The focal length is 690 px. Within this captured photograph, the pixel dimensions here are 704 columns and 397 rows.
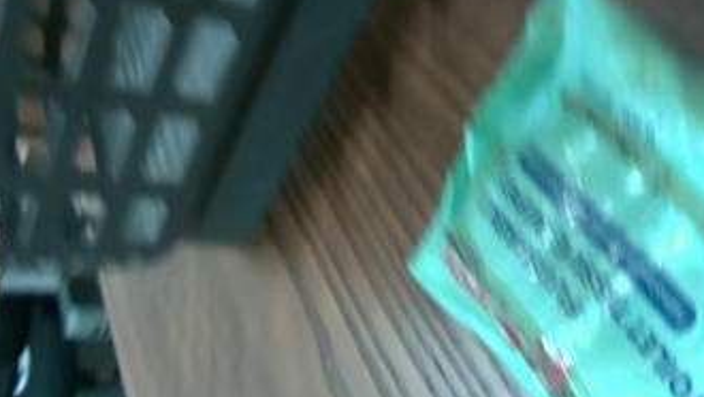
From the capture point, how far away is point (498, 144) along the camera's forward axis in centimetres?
14.5

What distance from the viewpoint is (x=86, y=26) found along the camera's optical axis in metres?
0.199

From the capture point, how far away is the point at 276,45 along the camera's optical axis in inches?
9.19

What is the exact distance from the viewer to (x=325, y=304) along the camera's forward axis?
243 millimetres

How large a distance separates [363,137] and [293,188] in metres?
0.048

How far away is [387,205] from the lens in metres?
0.220

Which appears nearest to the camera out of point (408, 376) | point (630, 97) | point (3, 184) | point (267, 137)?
point (630, 97)

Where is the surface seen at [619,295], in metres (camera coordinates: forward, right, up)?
(0.114, 0.045, -0.016)

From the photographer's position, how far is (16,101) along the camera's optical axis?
20.5 centimetres

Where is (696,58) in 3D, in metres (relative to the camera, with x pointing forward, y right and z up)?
(0.138, 0.070, 0.028)

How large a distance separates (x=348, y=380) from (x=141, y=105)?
111mm

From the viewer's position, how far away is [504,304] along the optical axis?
13.3cm

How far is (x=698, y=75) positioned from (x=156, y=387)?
0.332 m

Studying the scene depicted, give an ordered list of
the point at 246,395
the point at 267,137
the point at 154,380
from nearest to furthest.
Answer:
the point at 267,137
the point at 246,395
the point at 154,380

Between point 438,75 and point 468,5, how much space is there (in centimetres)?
2.2

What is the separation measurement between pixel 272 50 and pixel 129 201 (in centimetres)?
7.4

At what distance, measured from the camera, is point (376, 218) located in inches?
8.84

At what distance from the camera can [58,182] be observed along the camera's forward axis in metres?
0.229

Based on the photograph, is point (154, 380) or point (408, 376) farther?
point (154, 380)

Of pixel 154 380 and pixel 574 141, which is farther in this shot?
pixel 154 380

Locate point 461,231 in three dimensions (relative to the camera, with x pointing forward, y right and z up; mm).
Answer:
(147, 24, -7)

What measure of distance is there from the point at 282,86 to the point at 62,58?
7.3 centimetres

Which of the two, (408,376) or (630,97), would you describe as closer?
(630,97)
